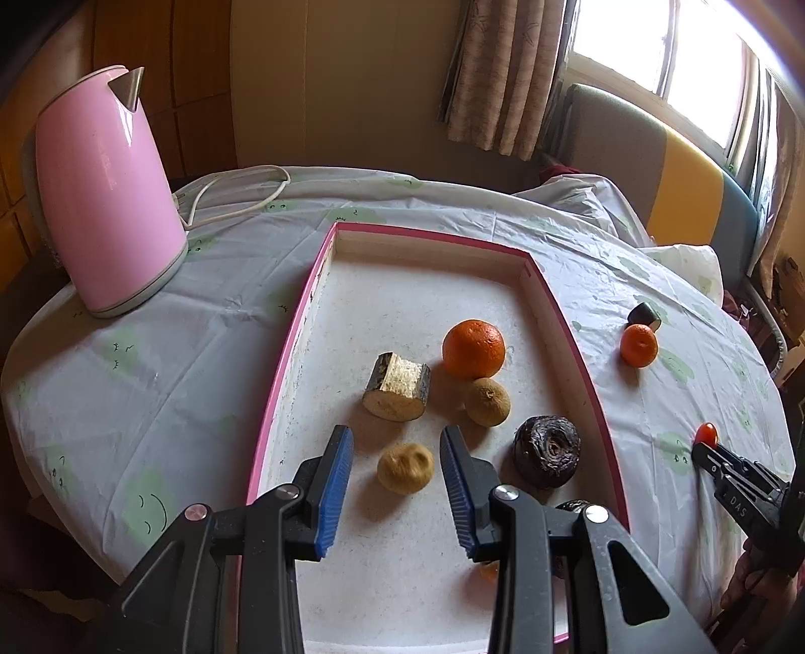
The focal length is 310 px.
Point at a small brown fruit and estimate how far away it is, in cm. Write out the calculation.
Position in the image: (486, 401)
Endpoints: (470, 418), (502, 386)
Size in the image = sqrt((502 - 470)^2 + (418 - 386)^2) = 45 px
Actual size: about 2.6 cm
Distance from the camera = focal length * actual size / size in the image = 310 * 2.6 / 45 = 17.9 cm
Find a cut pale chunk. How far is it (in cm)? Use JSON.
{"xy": [397, 386], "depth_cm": 15.4}
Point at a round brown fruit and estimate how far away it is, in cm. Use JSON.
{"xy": [405, 468], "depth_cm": 13.2}
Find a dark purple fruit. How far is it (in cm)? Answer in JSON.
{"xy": [548, 450], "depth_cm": 14.7}
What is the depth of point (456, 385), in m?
0.194
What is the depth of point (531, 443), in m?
0.149
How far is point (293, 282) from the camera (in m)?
0.245
